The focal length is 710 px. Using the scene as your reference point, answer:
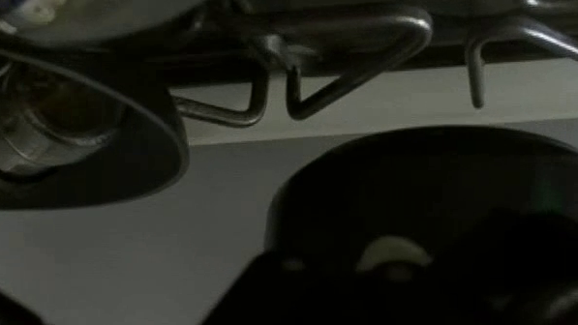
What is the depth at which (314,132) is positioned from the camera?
1.546 ft

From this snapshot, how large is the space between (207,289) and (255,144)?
0.358ft

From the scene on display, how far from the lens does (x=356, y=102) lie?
423mm

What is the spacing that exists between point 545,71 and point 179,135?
0.20 meters

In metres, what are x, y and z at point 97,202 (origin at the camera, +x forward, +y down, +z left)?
(0.371, 0.020, 0.094)

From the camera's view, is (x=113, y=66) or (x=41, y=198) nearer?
(x=113, y=66)

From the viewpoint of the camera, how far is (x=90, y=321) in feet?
1.76

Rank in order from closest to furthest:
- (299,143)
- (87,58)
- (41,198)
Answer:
(87,58) < (41,198) < (299,143)

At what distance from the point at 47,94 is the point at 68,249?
296mm

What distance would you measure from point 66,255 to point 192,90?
213mm

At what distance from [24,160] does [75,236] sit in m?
0.25

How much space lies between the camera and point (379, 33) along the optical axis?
31.8 centimetres

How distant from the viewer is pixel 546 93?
394 millimetres

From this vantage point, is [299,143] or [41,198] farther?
[299,143]

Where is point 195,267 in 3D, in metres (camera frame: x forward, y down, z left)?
(0.524, 0.076, 0.066)

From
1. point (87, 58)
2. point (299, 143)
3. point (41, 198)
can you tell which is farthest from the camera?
point (299, 143)

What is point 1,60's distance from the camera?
0.981 ft

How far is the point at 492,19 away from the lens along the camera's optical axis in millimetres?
289

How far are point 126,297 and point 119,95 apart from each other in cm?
31.5

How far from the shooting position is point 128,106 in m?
0.28

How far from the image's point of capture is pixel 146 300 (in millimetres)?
529

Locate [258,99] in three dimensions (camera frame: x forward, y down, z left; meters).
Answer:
(0.385, -0.034, 0.016)

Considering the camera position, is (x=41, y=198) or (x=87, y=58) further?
(x=41, y=198)
